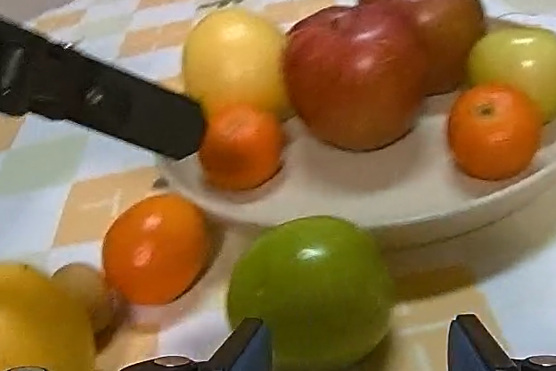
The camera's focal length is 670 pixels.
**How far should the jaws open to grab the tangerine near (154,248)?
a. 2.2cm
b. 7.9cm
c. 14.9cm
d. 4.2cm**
d. 4.2cm

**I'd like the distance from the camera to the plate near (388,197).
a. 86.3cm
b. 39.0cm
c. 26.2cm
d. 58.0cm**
c. 26.2cm

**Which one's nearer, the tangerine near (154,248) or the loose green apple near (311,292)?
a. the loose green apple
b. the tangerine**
a. the loose green apple

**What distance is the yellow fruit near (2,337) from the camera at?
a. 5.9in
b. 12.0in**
a. 5.9in

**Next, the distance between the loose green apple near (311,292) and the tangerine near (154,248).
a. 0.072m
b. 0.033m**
a. 0.072m

